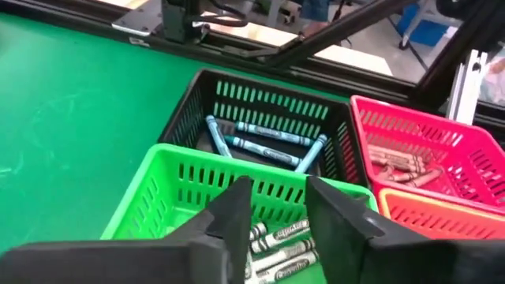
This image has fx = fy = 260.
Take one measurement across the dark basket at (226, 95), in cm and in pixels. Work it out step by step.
True size ≈ 15.0 cm
Edge pixels: (178, 104), (358, 143)
Size in pixels = √((358 − 178)² + (143 − 104)²) = 184 px
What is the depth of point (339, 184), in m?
0.172
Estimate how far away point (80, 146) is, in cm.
21.8
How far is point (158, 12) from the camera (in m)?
0.368
